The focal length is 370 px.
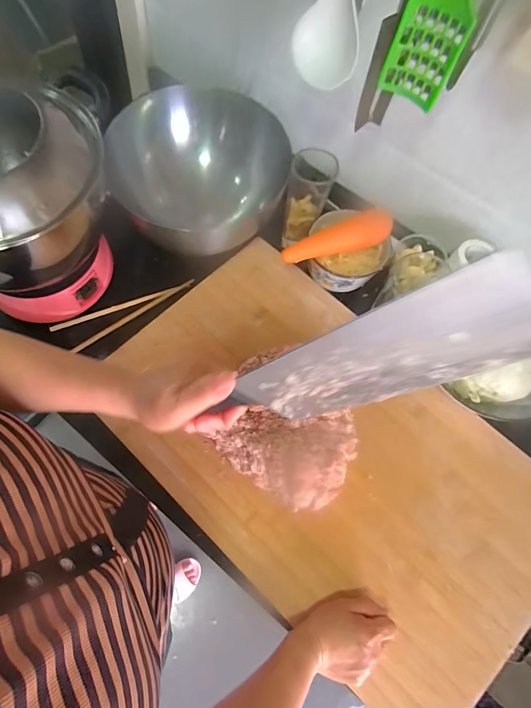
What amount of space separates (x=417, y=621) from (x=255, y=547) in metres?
0.218

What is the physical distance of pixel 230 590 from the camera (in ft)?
3.302

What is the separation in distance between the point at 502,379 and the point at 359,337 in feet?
1.331

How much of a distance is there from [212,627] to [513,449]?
906 millimetres

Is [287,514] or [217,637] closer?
[287,514]

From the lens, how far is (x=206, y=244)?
1.879ft

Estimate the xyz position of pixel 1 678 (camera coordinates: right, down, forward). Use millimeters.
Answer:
(-122, 149, 130)

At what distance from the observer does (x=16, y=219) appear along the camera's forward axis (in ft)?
1.360

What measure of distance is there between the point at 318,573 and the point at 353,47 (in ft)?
1.961

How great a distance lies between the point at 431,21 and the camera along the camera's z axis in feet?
1.468

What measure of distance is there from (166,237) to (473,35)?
0.365m

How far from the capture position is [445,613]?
0.439 m

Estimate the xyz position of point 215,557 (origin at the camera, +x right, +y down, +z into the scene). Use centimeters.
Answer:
(-6.9, 27.7, 45.1)

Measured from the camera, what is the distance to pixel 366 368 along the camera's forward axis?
23.6 centimetres

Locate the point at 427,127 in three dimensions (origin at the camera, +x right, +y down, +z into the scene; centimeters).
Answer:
(20.9, -28.8, 61.3)

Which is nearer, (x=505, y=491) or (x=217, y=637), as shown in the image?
(x=505, y=491)

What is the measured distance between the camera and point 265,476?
474mm

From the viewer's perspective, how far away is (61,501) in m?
0.243

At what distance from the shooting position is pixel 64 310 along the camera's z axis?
0.554 metres

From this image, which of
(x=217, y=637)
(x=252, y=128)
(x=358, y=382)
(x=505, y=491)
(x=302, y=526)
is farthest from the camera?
(x=217, y=637)

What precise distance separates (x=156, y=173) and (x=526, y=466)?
2.182ft

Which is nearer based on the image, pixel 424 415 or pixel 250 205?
pixel 424 415

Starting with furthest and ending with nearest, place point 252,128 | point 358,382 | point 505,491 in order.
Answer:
point 252,128 → point 505,491 → point 358,382
